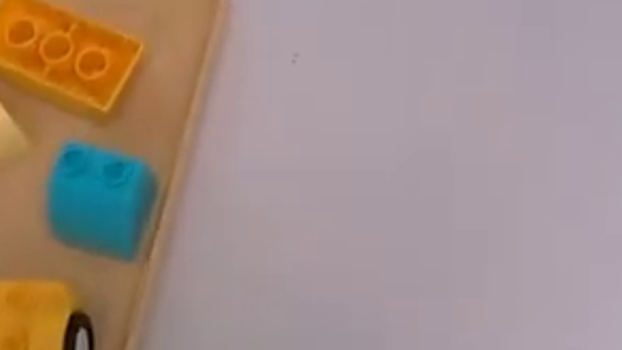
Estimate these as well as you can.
Input: the light blue block at (101,193) broader than 0.02 metres
Return a boolean.
Output: True
Input: Could you estimate how far the light blue block at (101,193) is from the camera in metres? Just the number.
Output: 0.297
